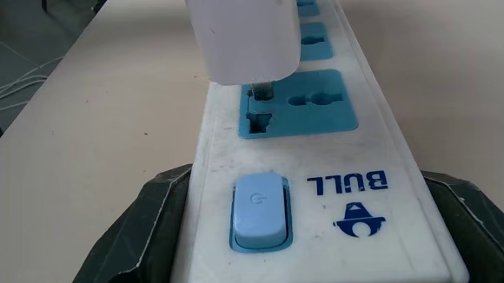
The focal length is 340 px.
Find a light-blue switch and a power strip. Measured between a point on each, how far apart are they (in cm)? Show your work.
Light-blue switch: pixel (259, 227), depth ≈ 6.7 cm
Power strip: pixel (346, 264), depth ≈ 6.2 cm
Gap across the image ≈ 1.7 cm
Depth gap = 6.7 − 6.2 = 0.5 cm
Total distance = √(gap across the image² + depth gap²) = √(1.7² + 0.5²) = 1.8 cm
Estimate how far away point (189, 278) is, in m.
0.062
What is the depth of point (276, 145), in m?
0.085
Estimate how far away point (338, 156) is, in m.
0.080
